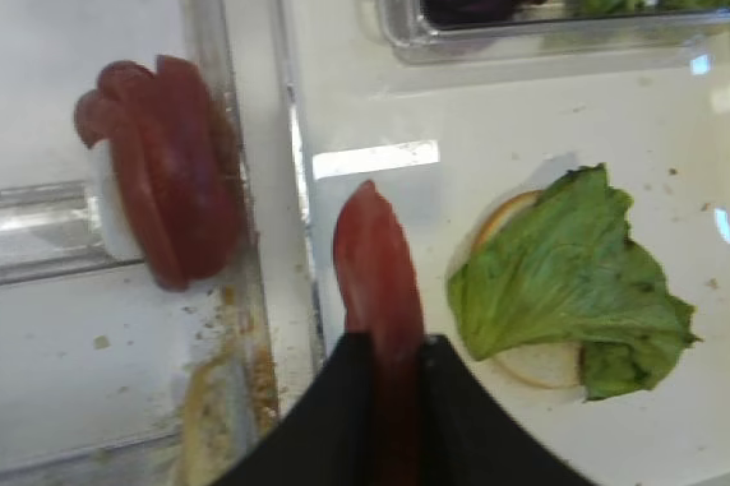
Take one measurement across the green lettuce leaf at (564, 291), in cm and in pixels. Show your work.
True size ~ 9.6 cm
Endpoints: (507, 225), (648, 388)
Size in pixels = sqrt((648 - 507)**2 + (388 - 225)**2) = 216 px
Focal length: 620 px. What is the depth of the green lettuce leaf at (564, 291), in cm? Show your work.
Distance = focal length * true size / size in pixels = 620 * 9.6 / 216 = 27.6 cm
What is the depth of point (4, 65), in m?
0.242
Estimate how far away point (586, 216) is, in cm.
28.0
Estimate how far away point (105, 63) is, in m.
0.252
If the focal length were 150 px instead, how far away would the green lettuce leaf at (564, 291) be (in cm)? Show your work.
Distance = focal length * true size / size in pixels = 150 * 9.6 / 216 = 6.7 cm
